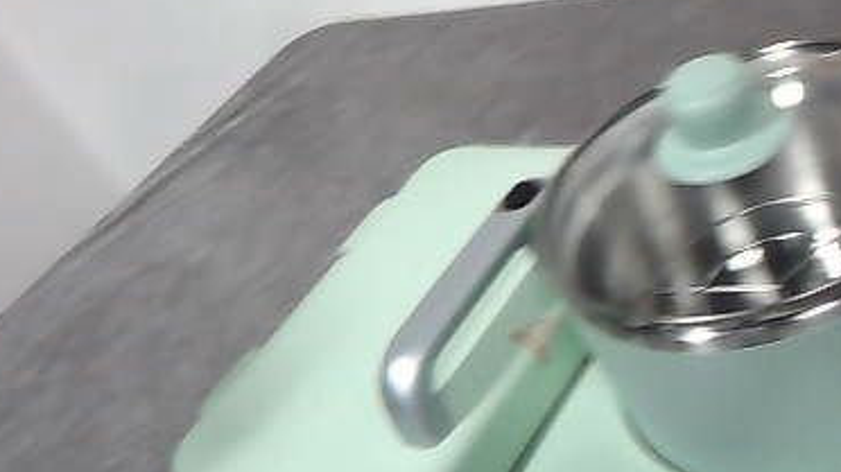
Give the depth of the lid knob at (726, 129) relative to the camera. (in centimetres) 34.4 cm.
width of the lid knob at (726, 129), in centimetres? 4.3 cm.
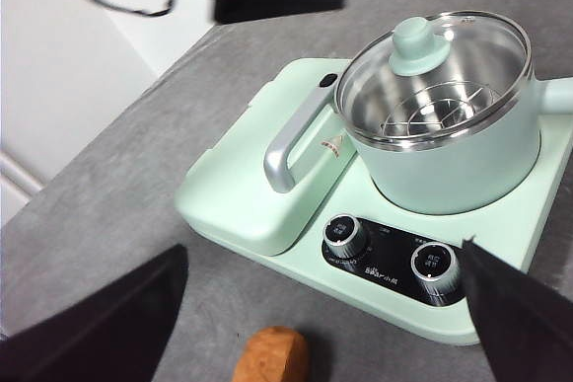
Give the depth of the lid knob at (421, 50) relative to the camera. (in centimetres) 33.5 cm.
